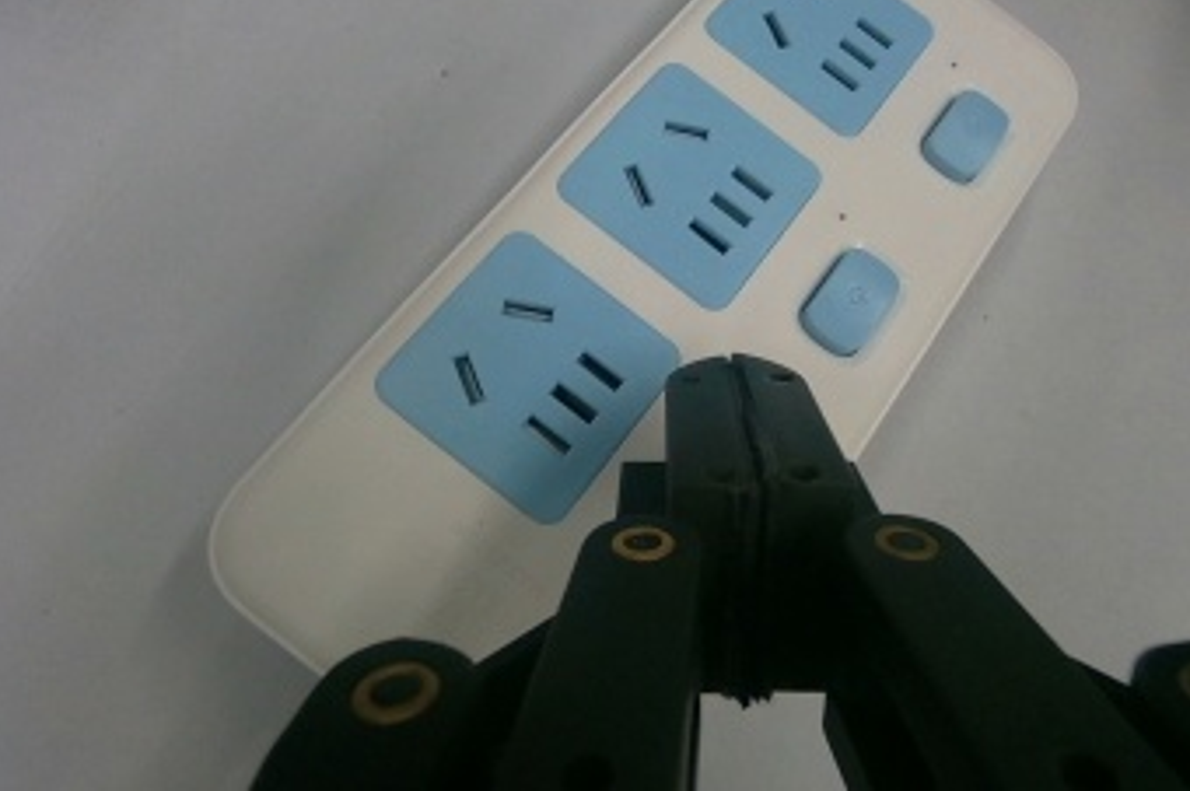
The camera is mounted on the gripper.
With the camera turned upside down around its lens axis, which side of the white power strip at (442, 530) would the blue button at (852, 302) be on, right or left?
Left
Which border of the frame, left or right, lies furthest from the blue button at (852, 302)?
Left
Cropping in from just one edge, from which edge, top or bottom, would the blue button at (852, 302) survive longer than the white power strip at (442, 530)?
Bottom
